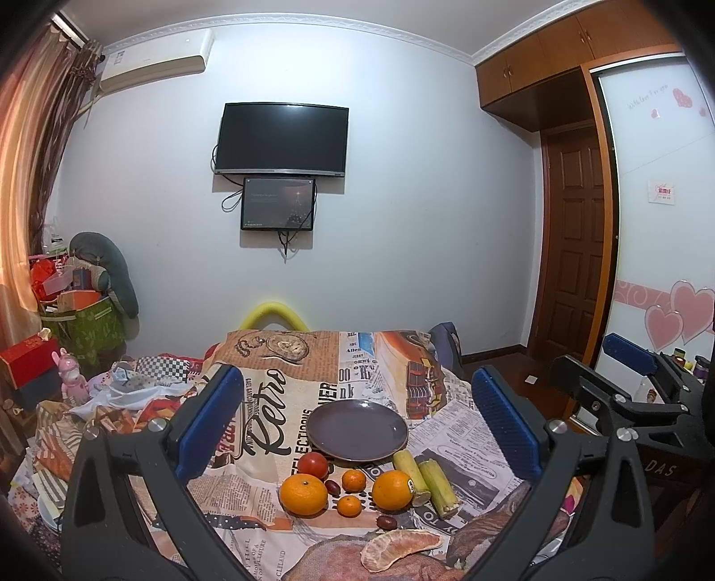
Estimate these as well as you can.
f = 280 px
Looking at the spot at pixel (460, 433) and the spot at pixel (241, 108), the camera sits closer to the spot at pixel (460, 433).
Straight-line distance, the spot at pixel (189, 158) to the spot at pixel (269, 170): 1.7 ft.
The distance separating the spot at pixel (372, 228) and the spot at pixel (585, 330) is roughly 5.8 ft.
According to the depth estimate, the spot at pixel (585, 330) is 5.0 ft from the camera.
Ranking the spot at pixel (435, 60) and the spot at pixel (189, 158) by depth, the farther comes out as the spot at pixel (435, 60).
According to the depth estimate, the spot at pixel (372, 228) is 5.3 ft from the camera.
